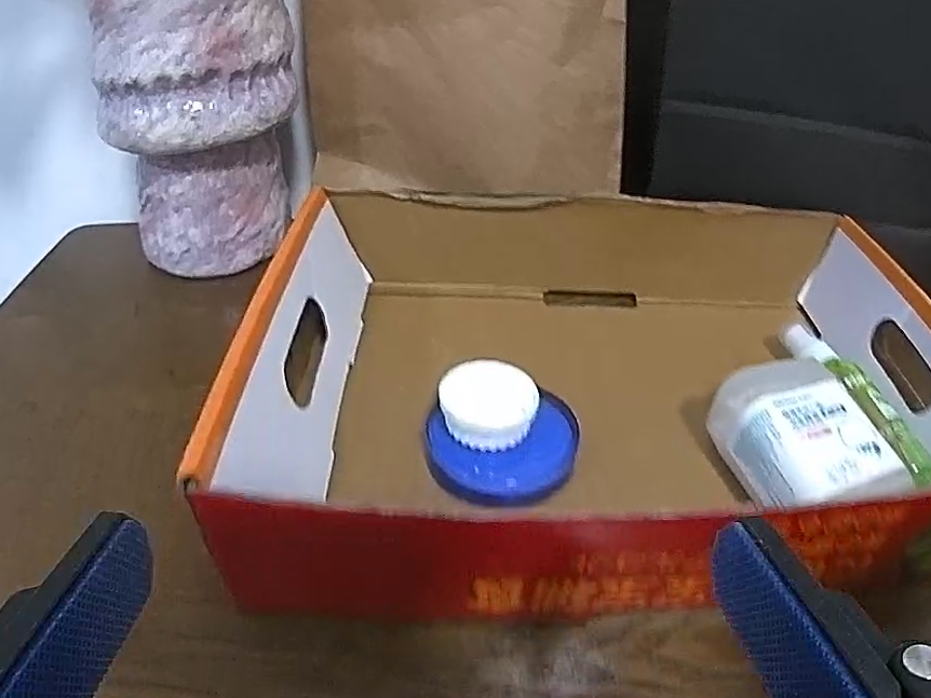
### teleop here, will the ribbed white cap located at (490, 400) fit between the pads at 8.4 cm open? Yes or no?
yes

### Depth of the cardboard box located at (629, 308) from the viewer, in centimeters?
39.0 cm

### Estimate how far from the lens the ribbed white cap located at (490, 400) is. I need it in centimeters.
27.0 cm

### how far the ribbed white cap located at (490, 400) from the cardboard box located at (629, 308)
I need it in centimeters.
15.9 cm

